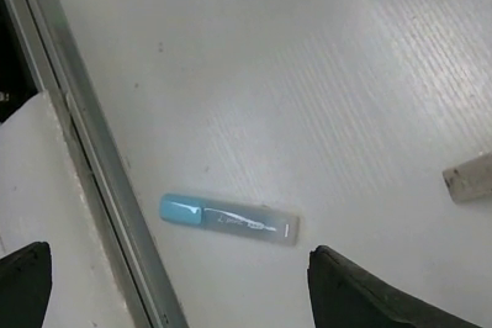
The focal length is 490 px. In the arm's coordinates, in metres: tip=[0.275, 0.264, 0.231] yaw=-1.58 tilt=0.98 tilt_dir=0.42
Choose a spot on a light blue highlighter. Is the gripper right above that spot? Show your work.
Light blue highlighter: pixel (262, 223)
Going straight down, the gripper lands at: (355, 217)
Error right in the image ≈ -0.066 m
Error up in the image ≈ -0.007 m
Image right, in the arm's axes = (cos(yaw), sin(yaw)) = (cos(-1.58), sin(-1.58)) = (-0.009, -1.000)
Image up, in the arm's axes = (-sin(yaw), cos(yaw)) = (1.000, -0.009)
Move = error right * image right + error up * image up = -0.066 * (-0.009, -1.000) + (-0.007) * (1.000, -0.009) = (-0.006, 0.066) m
Target = tip + move = (0.275, 0.264) + (-0.006, 0.066) = (0.269, 0.330) m
Distance to move = sqrt((-0.006)^2 + 0.066^2) = 0.066 m
Lined up (within 0.02 m)? 0.066 >= 0.02, so no
